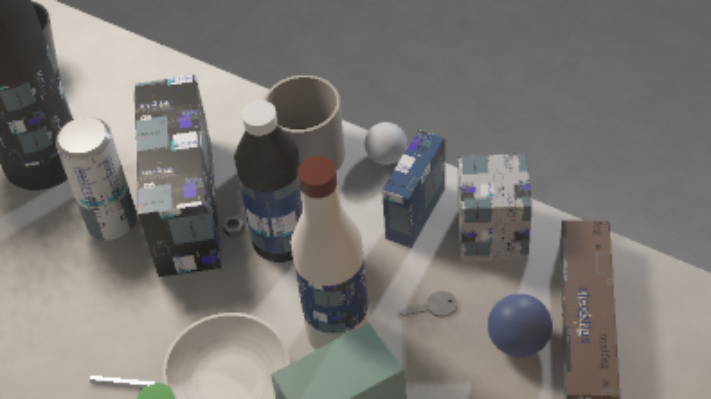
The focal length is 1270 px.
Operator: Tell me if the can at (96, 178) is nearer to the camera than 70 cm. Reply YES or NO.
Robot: NO.
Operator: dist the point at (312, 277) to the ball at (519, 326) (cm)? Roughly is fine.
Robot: Estimated: 19 cm.
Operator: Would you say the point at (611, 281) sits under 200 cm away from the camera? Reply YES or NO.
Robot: YES.
